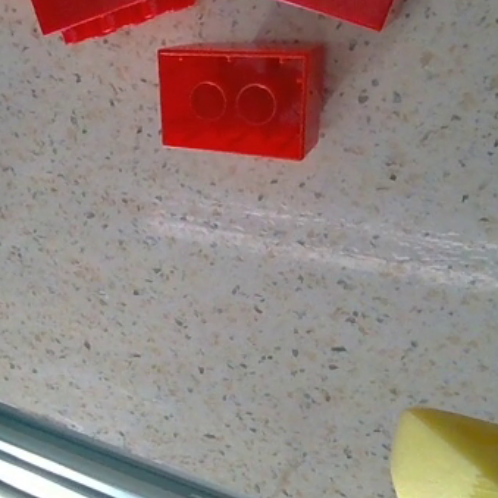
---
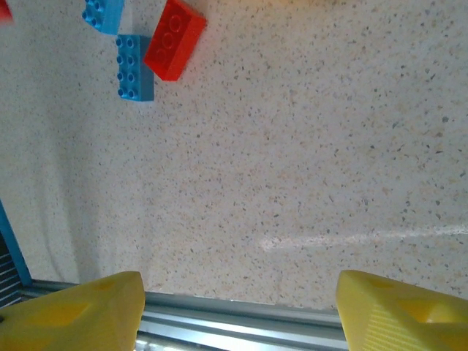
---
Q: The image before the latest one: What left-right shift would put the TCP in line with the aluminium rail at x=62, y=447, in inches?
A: 2.5 to the left
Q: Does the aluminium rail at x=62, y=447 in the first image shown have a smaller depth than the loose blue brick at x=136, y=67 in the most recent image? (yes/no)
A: no
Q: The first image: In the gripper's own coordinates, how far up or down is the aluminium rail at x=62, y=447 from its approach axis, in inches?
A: 7.6 down
